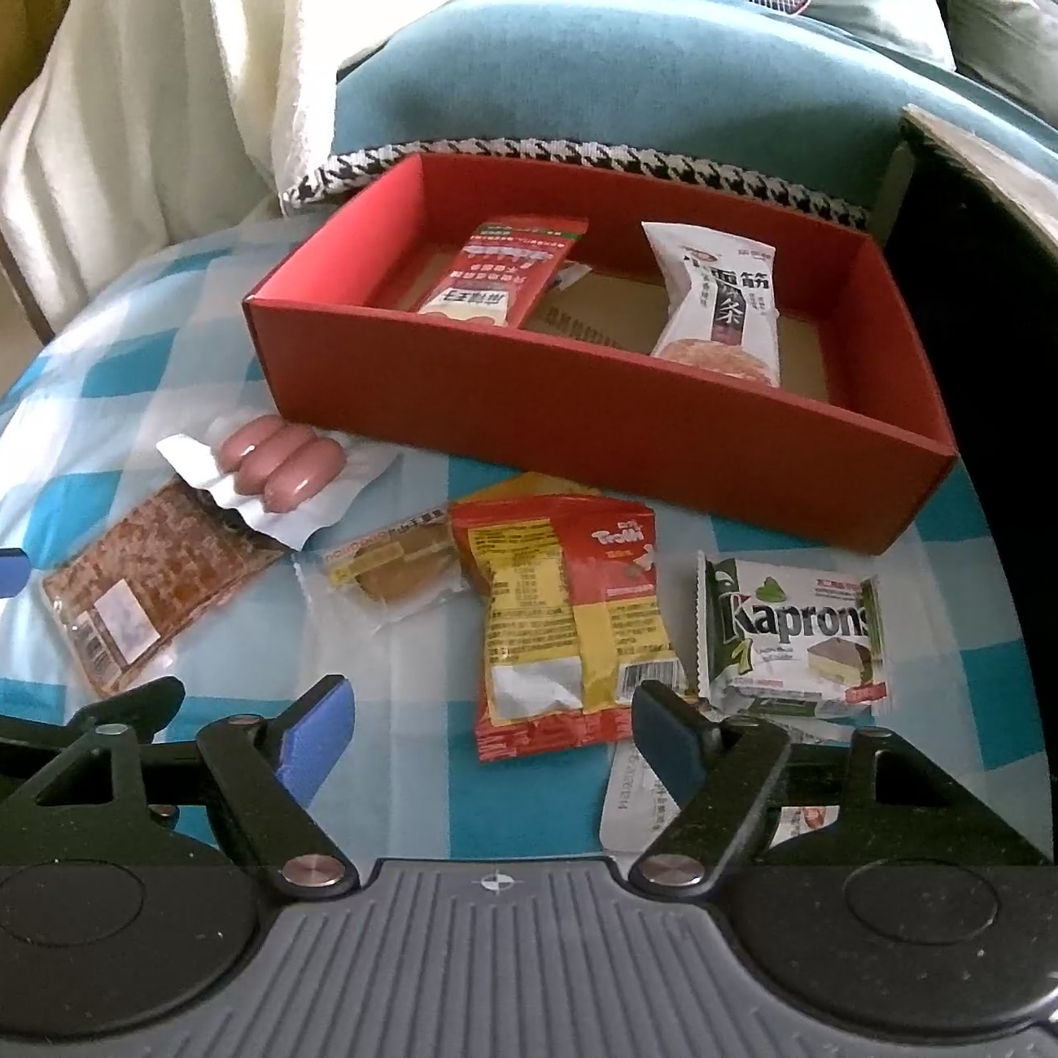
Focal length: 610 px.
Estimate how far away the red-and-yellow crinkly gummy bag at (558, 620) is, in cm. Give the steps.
Real size ≈ 6.0 cm
Edges: (484, 629), (660, 610)
Apparent size = √((660 - 484)² + (629 - 610)²) = 177 px
Depth = focal length · real size / apparent size = 610 · 6.0 / 177 = 20.7 cm
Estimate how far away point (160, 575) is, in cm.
22.3
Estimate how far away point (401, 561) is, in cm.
22.8
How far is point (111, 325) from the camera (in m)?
0.323
